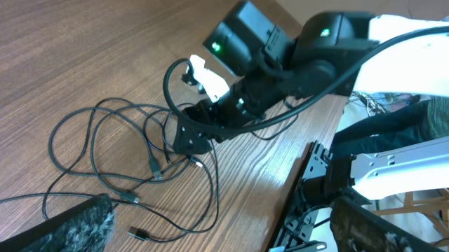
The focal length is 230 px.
Input: Lateral offset direction of the small plug near [139, 234] relative to the TCP: left or right? Tell me briefly.
Output: Hmm, left.
Input: How much further along its pointing direction must the tool tip go to reach the level of the small plug near [139, 234], in m? Round it. Tell me briefly.
Output: Approximately 0.18 m.
Input: Q: Based on the wrist camera image, which vertical direction must the end effector shift to point directly at the small plug near [139, 234]? Tell me briefly.
Output: Down in the wrist-cam view.
